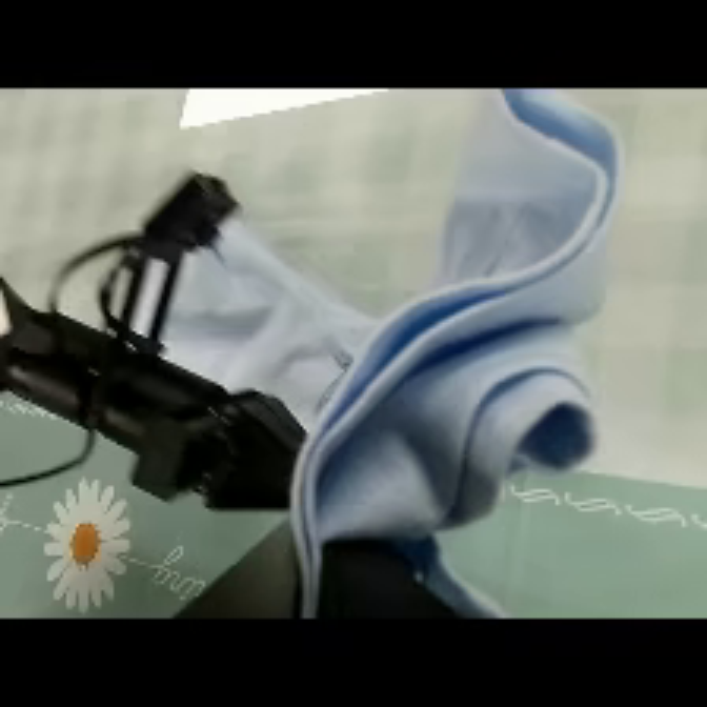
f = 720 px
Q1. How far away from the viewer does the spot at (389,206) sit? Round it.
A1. about 54 centimetres

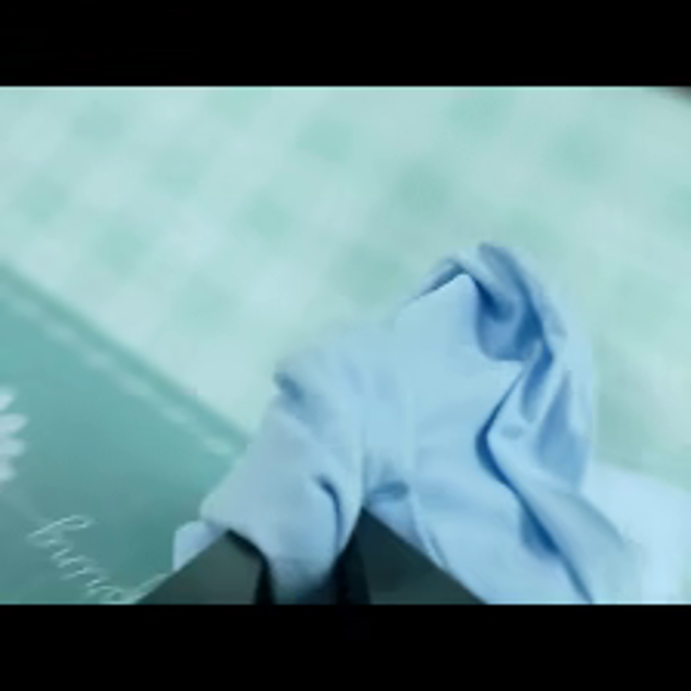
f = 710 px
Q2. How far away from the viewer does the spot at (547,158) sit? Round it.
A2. about 50 centimetres

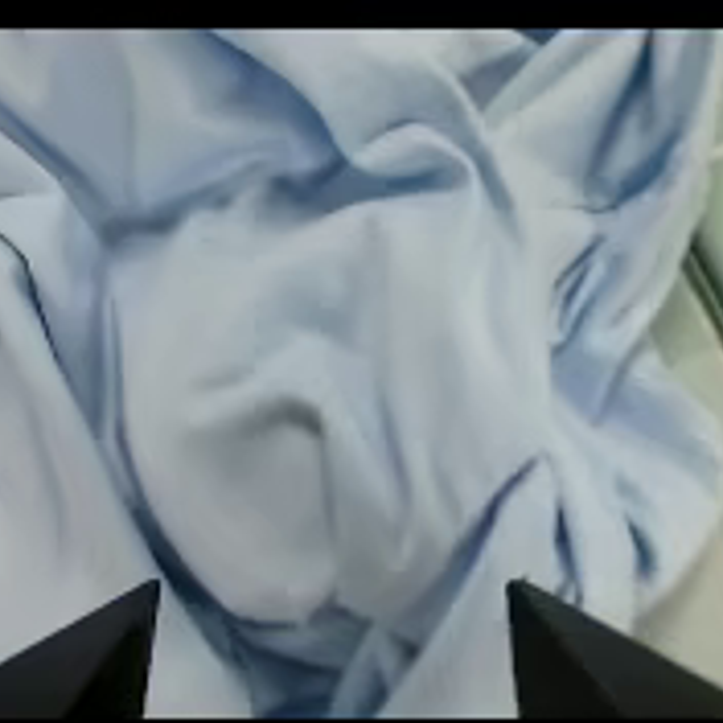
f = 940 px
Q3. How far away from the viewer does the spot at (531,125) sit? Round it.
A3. about 28 centimetres

